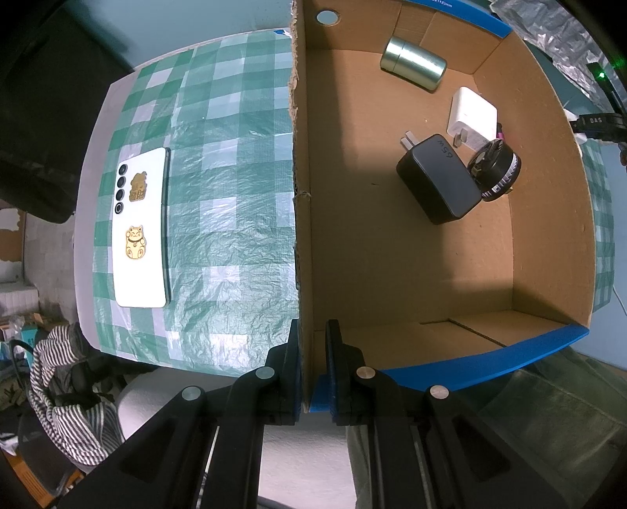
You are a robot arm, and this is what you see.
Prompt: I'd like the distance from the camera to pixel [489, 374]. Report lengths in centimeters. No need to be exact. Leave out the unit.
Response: 8

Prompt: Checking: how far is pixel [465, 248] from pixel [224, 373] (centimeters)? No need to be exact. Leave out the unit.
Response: 25

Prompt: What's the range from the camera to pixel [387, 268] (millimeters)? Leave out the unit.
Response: 191

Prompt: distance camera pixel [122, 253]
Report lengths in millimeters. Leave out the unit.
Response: 188

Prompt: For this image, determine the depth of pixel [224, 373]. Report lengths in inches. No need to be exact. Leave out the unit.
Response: 8

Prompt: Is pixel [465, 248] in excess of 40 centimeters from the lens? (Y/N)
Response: N.

